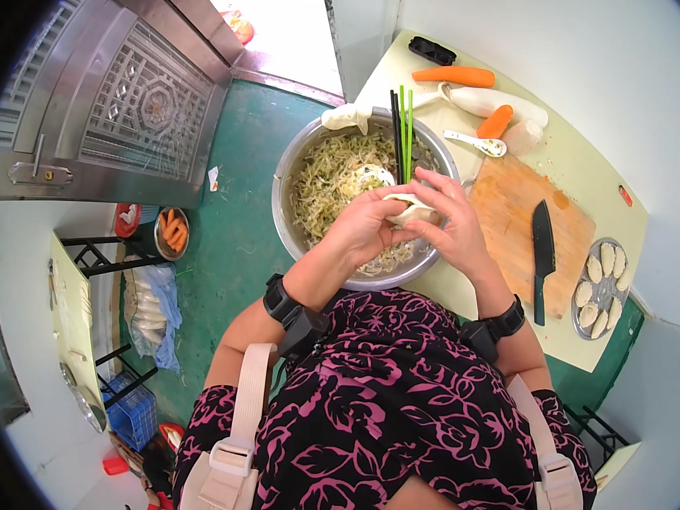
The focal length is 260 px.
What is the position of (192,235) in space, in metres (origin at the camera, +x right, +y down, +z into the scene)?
(-0.863, -0.115, 1.346)

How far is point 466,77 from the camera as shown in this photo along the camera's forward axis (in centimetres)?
43.9

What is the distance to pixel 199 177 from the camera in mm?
1269

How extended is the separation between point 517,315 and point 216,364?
1.264 ft

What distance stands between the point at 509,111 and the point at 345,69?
596 millimetres

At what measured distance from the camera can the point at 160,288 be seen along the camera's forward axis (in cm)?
124.0

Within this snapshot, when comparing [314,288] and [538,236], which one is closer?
[314,288]

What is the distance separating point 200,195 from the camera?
1.300 meters

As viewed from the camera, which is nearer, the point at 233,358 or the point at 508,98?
the point at 233,358

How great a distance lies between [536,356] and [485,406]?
185 millimetres

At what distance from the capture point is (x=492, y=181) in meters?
0.469

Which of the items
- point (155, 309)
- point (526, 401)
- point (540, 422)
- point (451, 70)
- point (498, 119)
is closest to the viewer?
point (540, 422)

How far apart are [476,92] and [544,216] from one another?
317mm

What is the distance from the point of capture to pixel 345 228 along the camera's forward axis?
26.7 cm

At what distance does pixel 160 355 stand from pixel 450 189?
1952 mm

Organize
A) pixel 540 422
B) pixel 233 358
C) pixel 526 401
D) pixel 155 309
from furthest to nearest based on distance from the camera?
pixel 155 309
pixel 233 358
pixel 526 401
pixel 540 422

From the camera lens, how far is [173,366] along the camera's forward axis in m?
1.439

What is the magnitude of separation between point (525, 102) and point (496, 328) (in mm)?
494

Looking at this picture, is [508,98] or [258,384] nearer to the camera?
[258,384]

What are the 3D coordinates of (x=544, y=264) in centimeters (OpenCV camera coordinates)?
(46.0, 2.2, 45.9)

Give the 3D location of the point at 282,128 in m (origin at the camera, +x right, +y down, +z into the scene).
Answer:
(-0.313, -0.654, 1.231)

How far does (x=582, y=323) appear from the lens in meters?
0.460

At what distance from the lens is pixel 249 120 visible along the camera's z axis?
1.254m
